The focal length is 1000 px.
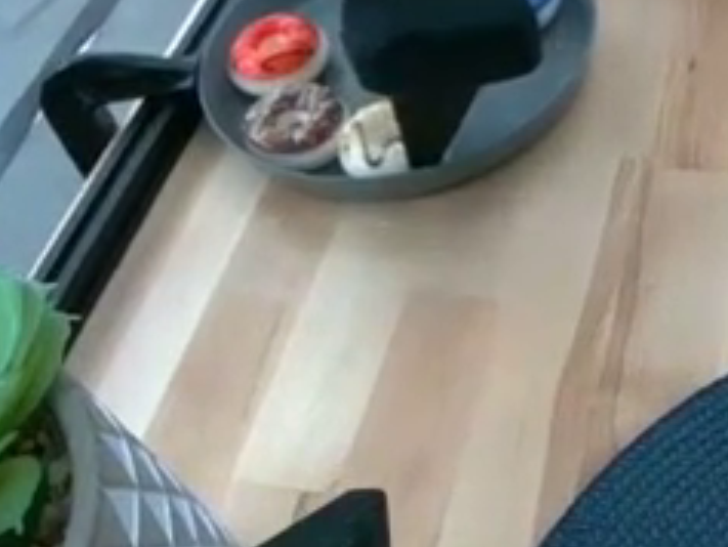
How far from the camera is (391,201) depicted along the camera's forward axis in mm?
457

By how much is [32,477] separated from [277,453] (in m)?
0.162

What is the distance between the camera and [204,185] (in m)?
0.499

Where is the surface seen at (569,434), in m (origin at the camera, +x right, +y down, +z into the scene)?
(0.076, 0.059, 0.356)

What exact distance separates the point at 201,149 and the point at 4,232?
1.516 m

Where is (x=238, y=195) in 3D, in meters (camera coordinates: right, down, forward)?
(-0.056, -0.035, 0.489)

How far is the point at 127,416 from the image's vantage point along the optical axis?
42.3cm

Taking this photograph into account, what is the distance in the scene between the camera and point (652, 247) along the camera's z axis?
40.1 cm

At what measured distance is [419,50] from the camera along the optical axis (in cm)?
33.7

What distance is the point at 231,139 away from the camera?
0.483 meters

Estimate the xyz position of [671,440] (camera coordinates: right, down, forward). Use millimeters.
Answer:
(109, 59, 338)

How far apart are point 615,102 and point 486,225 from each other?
90 mm

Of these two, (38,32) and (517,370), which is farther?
(38,32)

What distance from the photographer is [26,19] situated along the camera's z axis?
2.364 metres

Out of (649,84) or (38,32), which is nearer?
(649,84)

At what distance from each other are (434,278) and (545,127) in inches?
3.64

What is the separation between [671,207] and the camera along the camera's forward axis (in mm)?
411

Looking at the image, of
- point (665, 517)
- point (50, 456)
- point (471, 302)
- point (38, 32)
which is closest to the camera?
point (50, 456)

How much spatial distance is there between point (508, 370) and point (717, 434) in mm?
86

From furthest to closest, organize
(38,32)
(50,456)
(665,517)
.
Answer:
(38,32)
(665,517)
(50,456)

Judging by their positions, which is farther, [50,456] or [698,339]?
[698,339]

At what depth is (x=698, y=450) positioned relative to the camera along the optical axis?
33.3 cm

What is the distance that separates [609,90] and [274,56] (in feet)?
0.534
